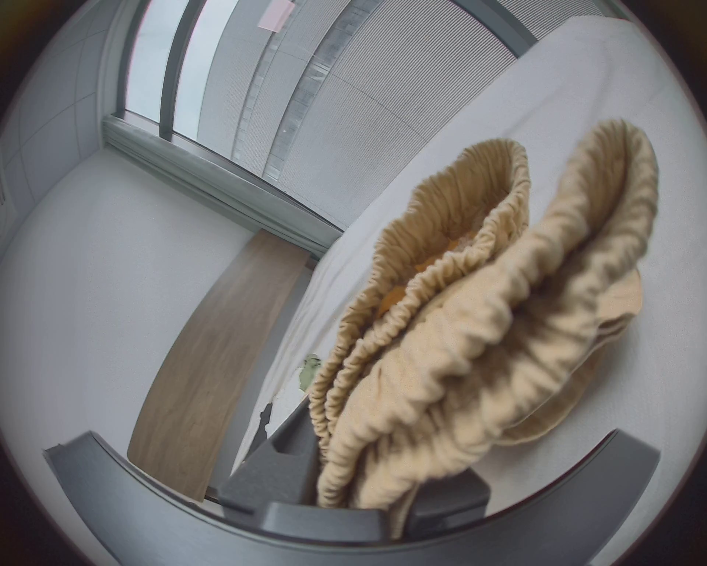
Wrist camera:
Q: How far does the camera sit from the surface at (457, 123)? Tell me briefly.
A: 44.4 centimeters.
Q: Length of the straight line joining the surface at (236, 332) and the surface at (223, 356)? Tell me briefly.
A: 13.4 centimeters
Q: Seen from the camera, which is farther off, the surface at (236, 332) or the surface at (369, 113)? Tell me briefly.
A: The surface at (236, 332) is deeper.
